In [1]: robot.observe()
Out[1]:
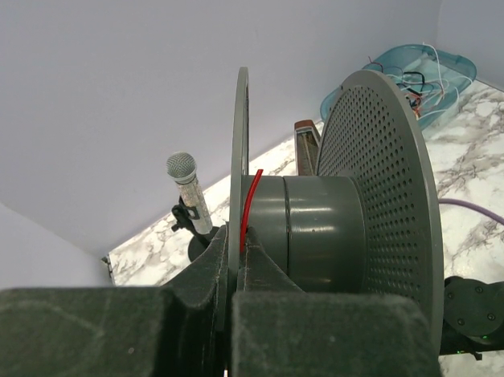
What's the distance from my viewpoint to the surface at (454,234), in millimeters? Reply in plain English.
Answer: From where the picture was taken, the surface at (454,234) is about 629 millimetres away.
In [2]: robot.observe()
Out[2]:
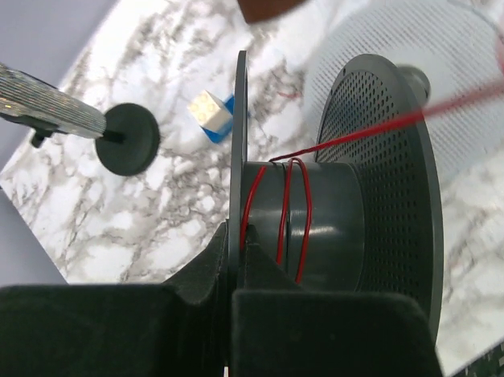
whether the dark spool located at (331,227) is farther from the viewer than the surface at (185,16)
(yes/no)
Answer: no
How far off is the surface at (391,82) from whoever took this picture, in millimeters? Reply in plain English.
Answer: The estimated depth of the surface at (391,82) from the camera is 135 millimetres.
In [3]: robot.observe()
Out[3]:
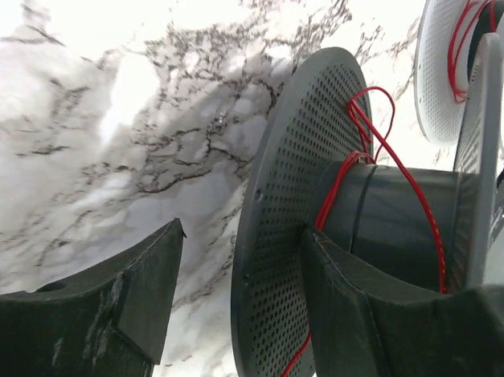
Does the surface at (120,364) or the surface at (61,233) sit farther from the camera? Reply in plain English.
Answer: Of the surface at (120,364) and the surface at (61,233), the one sitting further away is the surface at (61,233).
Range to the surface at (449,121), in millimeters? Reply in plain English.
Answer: The surface at (449,121) appears at a camera distance of 329 millimetres.
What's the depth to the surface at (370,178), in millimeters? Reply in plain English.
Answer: Measured from the camera, the surface at (370,178) is 166 millimetres away.
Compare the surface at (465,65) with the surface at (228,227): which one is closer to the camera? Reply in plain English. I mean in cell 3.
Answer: Of the surface at (465,65) and the surface at (228,227), the one in front from the camera's view is the surface at (228,227).
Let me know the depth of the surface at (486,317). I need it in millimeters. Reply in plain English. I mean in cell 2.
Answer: Seen from the camera, the surface at (486,317) lies at a depth of 350 millimetres.
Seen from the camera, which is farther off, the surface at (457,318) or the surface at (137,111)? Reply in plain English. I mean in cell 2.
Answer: Of the surface at (457,318) and the surface at (137,111), the more distant from the viewpoint is the surface at (137,111).
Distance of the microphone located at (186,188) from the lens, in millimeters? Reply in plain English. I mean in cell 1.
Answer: The microphone located at (186,188) appears at a camera distance of 549 millimetres.
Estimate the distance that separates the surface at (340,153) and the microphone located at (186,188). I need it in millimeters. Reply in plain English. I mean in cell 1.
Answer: The Euclidean distance from the surface at (340,153) to the microphone located at (186,188) measures 385 millimetres.
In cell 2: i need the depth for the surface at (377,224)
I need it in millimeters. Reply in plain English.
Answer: Relative to the camera, the surface at (377,224) sits at a depth of 147 millimetres.
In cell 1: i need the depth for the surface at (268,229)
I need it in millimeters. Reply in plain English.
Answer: Relative to the camera, the surface at (268,229) sits at a depth of 164 millimetres.
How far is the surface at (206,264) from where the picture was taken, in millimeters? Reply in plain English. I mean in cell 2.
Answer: The depth of the surface at (206,264) is 95 millimetres.
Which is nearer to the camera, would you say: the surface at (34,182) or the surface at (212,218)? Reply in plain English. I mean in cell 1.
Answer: Of the surface at (34,182) and the surface at (212,218), the lower depth value goes to the surface at (34,182).
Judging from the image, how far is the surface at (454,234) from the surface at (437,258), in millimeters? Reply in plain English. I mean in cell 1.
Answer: The surface at (437,258) lies at a distance from the surface at (454,234) of about 624 millimetres.
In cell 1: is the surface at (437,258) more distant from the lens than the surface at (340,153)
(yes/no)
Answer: no
